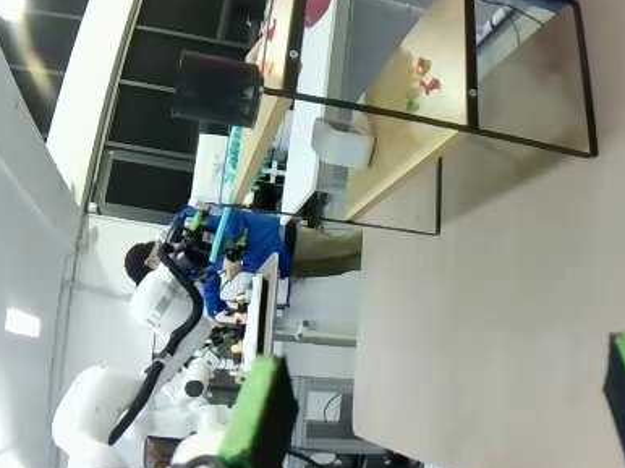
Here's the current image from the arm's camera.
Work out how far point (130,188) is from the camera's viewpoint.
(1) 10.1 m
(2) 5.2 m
(2) 5.2 m
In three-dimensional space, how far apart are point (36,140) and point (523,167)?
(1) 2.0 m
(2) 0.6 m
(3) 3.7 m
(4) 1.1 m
(3) 3.7 m
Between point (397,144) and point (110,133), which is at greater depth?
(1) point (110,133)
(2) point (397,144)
(1) point (110,133)
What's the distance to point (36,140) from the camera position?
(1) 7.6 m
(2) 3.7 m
(2) 3.7 m
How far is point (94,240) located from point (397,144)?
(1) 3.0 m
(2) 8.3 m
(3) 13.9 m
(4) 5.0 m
(4) 5.0 m
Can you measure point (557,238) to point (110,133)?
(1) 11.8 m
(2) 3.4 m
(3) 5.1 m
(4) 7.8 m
(3) 5.1 m
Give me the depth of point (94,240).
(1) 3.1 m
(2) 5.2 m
(2) 5.2 m
